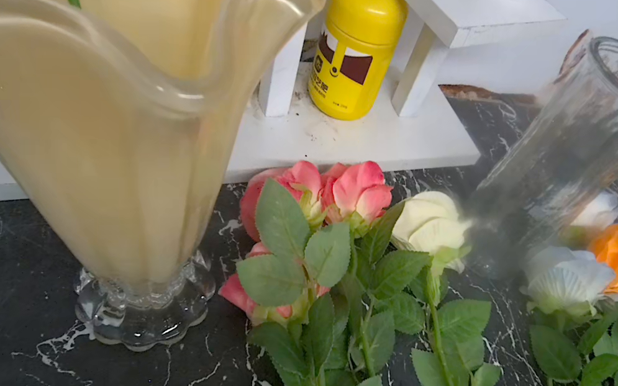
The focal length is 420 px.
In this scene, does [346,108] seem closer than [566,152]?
No

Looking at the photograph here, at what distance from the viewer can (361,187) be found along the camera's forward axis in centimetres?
35.2

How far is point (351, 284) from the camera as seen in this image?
307mm

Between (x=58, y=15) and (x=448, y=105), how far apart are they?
18.99 inches

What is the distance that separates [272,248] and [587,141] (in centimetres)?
23.2

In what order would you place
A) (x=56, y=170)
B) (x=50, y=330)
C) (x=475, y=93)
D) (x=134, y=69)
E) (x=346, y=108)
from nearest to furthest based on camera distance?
(x=134, y=69) < (x=56, y=170) < (x=50, y=330) < (x=346, y=108) < (x=475, y=93)

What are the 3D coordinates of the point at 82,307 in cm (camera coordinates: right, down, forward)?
(-14.8, 7.2, 28.3)

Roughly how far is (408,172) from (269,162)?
6.17 inches

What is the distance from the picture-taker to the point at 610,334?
1.129 ft

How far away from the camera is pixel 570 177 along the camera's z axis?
30.1 centimetres

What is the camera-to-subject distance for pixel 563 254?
34.9 cm

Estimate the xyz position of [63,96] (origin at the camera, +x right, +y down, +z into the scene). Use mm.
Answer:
(-67, -24, 126)

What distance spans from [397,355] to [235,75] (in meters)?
0.265

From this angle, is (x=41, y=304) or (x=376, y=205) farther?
(x=376, y=205)

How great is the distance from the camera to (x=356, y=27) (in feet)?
1.260

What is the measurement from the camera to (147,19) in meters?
0.213

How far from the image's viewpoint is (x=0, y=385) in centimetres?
25.4

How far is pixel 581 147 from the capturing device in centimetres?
28.5

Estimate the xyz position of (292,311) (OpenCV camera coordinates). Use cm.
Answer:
(-1.1, 7.9, 28.8)

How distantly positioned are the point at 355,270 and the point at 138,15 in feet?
0.730

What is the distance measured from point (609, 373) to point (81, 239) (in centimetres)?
35.7

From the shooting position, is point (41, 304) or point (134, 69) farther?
point (41, 304)

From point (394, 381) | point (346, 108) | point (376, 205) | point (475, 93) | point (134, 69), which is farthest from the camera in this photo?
point (475, 93)
